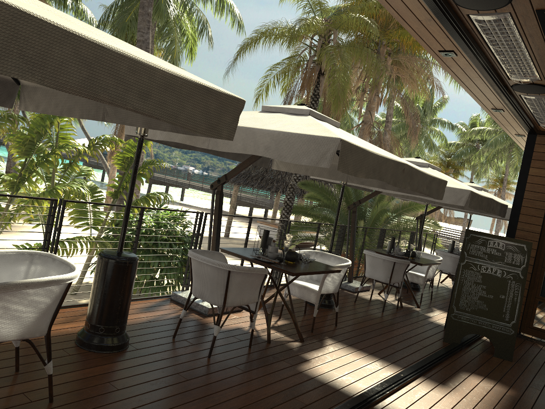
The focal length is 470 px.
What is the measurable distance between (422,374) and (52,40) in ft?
13.8

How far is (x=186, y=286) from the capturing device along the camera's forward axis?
549cm

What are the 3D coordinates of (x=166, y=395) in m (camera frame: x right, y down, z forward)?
(-0.69, 1.30, 3.08)

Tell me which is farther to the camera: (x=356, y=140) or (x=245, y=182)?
(x=245, y=182)

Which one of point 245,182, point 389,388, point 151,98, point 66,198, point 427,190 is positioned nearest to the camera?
point 151,98

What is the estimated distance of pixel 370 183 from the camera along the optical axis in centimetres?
555

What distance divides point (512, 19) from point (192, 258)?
10.0 ft

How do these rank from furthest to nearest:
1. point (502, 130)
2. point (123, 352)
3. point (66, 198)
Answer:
point (502, 130) → point (66, 198) → point (123, 352)

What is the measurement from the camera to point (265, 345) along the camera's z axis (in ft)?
14.3

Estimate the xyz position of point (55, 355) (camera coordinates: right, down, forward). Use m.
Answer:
(-1.53, 1.13, 3.33)

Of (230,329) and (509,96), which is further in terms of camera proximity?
(509,96)

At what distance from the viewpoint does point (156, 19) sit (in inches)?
858

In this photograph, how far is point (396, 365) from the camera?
4541mm

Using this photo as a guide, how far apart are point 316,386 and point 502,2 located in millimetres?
3057

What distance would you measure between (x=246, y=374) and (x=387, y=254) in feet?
13.4

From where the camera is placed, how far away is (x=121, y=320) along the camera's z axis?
3618mm

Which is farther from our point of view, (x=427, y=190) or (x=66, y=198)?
(x=66, y=198)

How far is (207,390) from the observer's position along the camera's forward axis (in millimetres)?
3259

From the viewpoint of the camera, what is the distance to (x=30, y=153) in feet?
27.1

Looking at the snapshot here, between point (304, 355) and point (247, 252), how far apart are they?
1.13m

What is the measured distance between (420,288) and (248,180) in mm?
15444

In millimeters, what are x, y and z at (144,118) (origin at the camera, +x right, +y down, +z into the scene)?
(-751, -451, 2769)

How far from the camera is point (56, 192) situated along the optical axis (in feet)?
26.4
